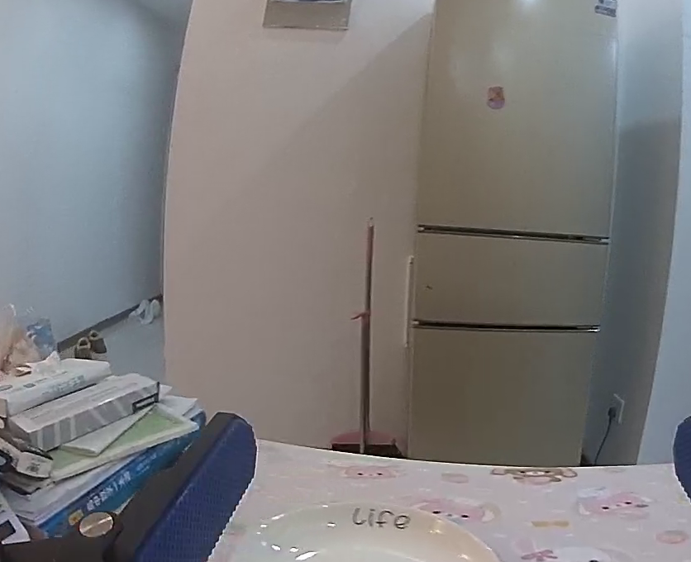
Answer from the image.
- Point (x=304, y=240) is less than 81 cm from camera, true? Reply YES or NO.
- NO.
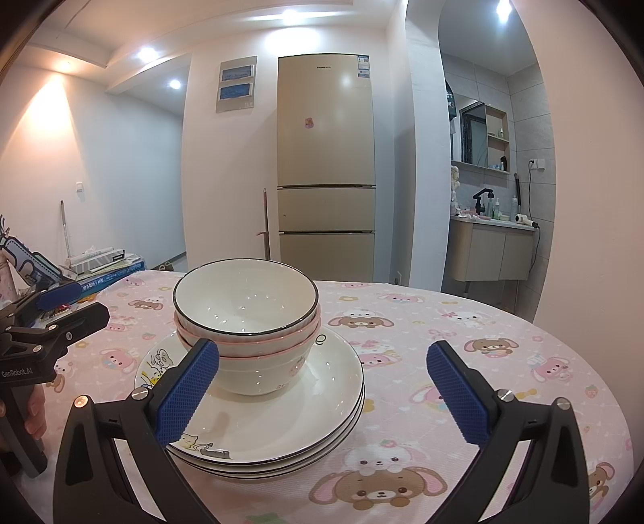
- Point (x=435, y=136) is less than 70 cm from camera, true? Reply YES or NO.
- NO.
